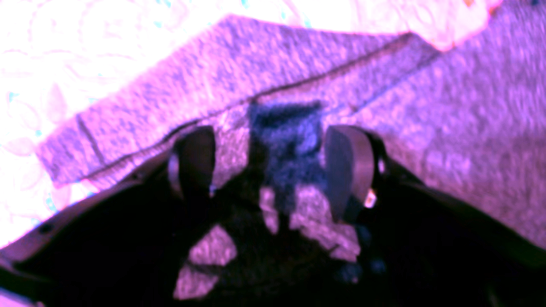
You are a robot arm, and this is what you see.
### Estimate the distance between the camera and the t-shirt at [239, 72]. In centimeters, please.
11.6 centimeters

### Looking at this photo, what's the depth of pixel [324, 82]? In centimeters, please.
11.7 centimeters

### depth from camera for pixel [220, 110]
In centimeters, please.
11.5 centimeters

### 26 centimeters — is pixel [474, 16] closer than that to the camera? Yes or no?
Yes

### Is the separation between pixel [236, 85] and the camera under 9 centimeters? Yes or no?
No

